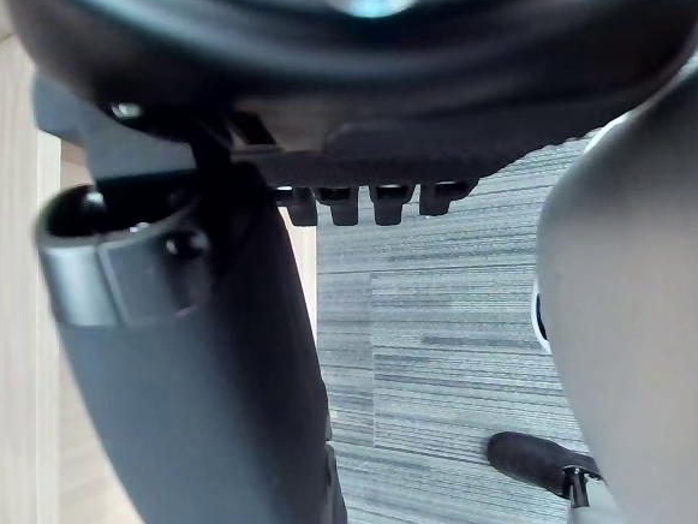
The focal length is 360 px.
Operator: How much is the distance from pixel x=517, y=363 to pixel x=690, y=333? [cm]
Robot: Approx. 55.7 centimeters
Operator: How much is the distance from pixel x=625, y=347 to pixel x=242, y=376? [cm]
Robot: Approx. 8.6 centimeters
Operator: How much is the distance from pixel x=512, y=191 to pixel x=536, y=420? [cm]
Robot: Approx. 36.2 centimeters
Operator: What is the range offset of pixel x=625, y=347 behind pixel x=242, y=376? [cm]
Robot: Approx. 2.9 centimeters
